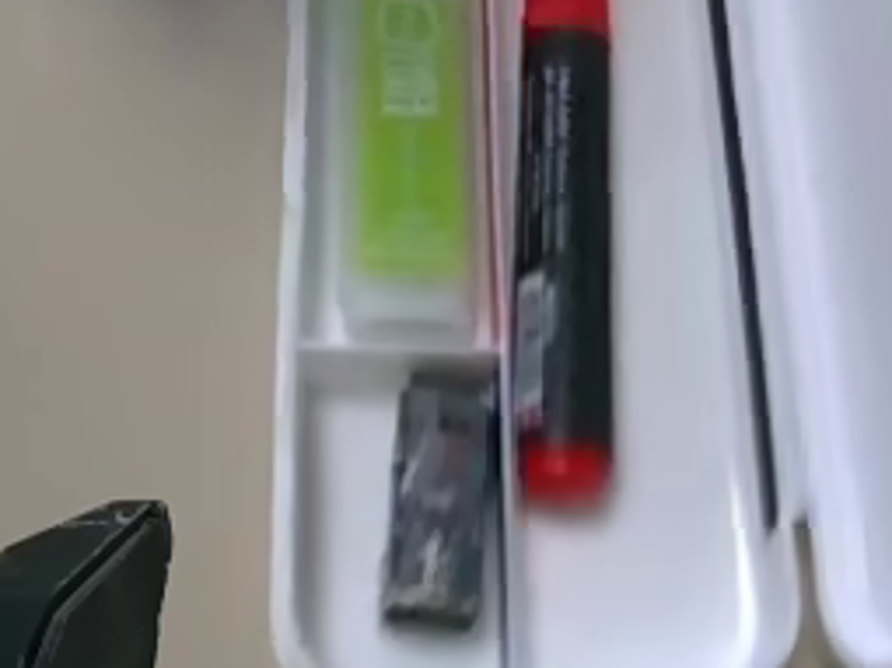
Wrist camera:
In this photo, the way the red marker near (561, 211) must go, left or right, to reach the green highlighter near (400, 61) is left.
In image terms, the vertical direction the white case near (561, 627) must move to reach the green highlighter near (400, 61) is up.
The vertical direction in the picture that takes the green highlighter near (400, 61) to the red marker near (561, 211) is down.
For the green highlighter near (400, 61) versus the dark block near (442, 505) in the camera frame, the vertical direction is up.
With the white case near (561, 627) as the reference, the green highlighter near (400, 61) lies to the left in the picture.
